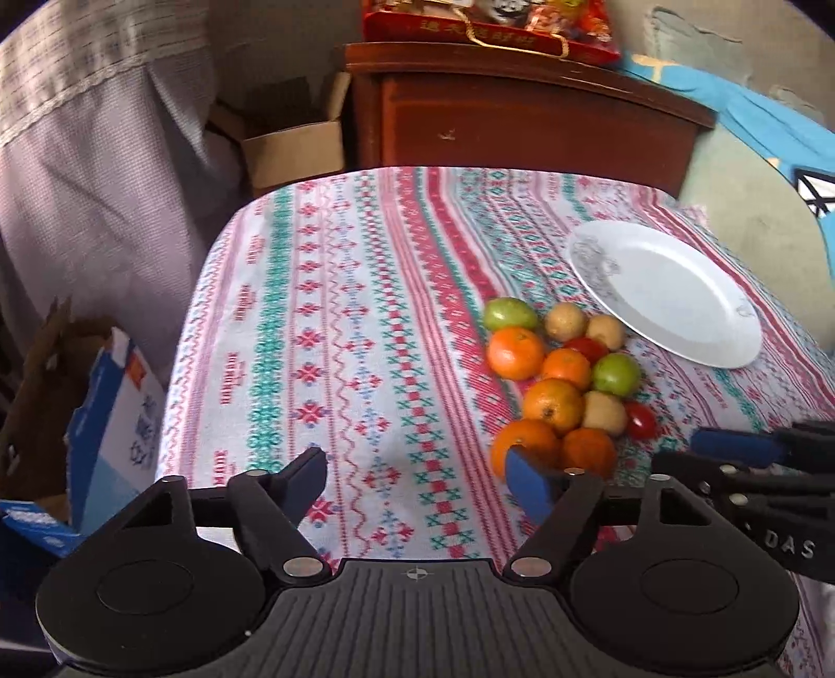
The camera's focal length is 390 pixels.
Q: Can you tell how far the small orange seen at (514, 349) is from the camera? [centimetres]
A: Around 21 centimetres
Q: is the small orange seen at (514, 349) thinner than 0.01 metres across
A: No
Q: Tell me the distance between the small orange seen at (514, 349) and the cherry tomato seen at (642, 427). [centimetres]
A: Around 9 centimetres
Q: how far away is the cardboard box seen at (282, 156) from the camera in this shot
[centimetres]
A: Around 42 centimetres
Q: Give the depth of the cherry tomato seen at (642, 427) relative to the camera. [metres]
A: Around 0.19 metres
